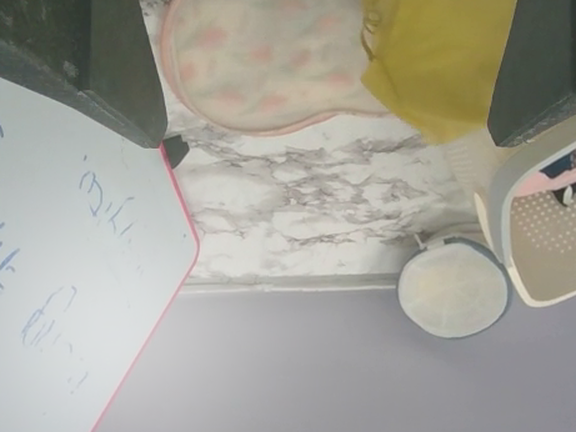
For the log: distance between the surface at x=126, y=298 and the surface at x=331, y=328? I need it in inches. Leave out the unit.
13.2
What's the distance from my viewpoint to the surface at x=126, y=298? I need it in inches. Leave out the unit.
22.0
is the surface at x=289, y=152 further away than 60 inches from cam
nope
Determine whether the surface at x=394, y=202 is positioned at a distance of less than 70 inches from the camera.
yep
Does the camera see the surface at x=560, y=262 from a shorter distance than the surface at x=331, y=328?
yep
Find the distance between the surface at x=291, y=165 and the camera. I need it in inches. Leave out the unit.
25.5
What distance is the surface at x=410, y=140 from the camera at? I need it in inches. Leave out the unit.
26.1
